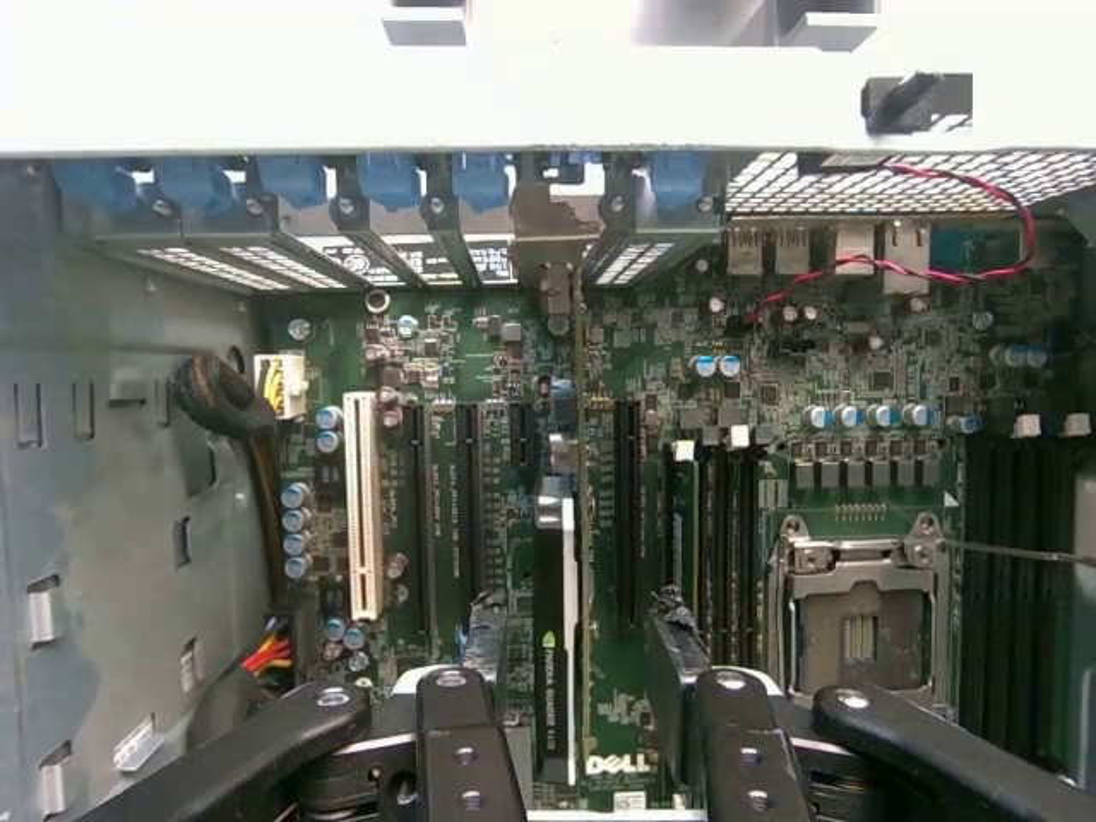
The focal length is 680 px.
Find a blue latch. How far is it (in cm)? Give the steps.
Pixel: (389, 178)
Edge pixels: (362, 184), (420, 179)
Span in pixels = sqrt((420 - 362)**2 + (184 - 179)**2) = 58 px
True span ~ 1.2 cm
Distance = focal length * true span / span in pixels = 680 * 1.2 / 58 = 14.1 cm
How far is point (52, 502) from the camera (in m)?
0.148
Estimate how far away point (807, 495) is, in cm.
27.1
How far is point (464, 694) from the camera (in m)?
0.100
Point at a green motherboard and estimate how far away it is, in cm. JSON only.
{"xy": [824, 386], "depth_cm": 26.8}
